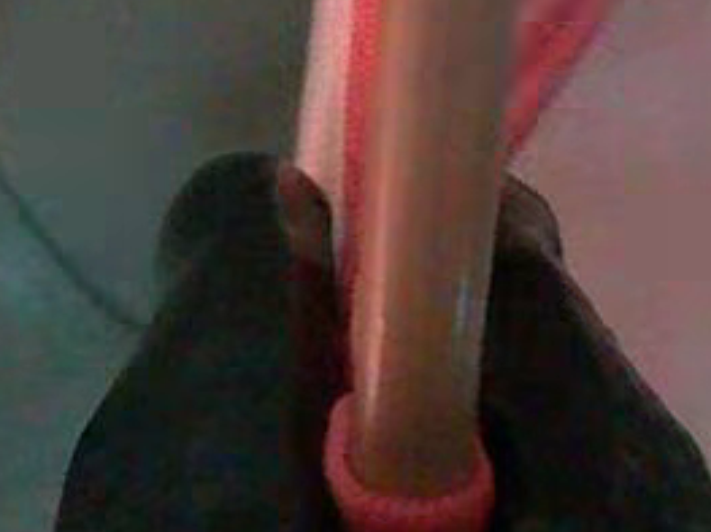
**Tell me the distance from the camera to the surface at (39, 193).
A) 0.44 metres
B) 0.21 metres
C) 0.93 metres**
A

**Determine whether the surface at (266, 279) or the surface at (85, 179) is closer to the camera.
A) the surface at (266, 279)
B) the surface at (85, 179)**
A

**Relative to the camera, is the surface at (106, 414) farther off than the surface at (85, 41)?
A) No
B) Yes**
A

